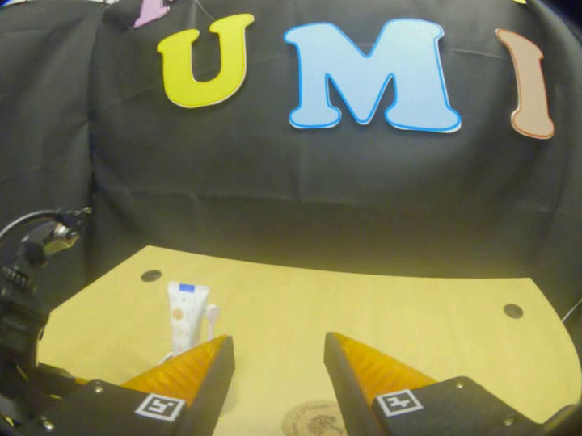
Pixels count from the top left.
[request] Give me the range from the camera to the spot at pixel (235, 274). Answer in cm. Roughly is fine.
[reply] approximately 58cm
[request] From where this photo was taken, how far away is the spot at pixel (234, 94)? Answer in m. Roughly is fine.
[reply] approximately 0.59m
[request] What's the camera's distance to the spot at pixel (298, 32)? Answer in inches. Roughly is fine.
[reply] approximately 19in
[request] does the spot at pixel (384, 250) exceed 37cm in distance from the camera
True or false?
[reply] true
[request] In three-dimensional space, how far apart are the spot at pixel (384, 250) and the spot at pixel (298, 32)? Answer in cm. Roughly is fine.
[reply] approximately 64cm
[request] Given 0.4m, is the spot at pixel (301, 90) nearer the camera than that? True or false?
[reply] false
